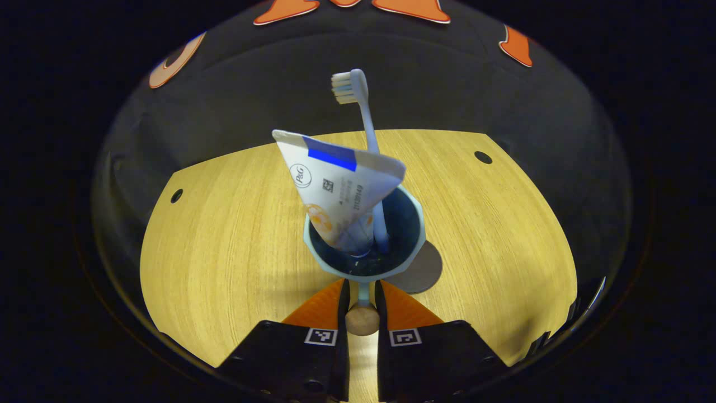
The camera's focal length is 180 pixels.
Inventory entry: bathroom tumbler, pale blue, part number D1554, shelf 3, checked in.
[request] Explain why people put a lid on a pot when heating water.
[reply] A lid traps heat and steam, so the water boils sooner and uses less energy.
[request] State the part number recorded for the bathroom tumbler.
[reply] The part number is D1554.
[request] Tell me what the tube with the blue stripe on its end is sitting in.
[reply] The tube is sitting in a light blue cup.
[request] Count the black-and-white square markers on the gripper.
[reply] There are two square markers on the gripper.
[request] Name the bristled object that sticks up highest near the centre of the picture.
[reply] It is a toothbrush.
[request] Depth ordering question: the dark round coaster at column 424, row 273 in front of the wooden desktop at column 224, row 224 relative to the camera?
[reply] yes
